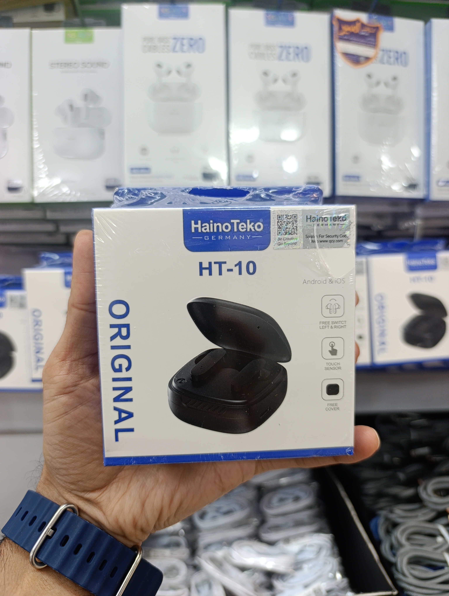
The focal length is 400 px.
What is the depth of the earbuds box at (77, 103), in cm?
43.5
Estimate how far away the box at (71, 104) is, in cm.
43.5
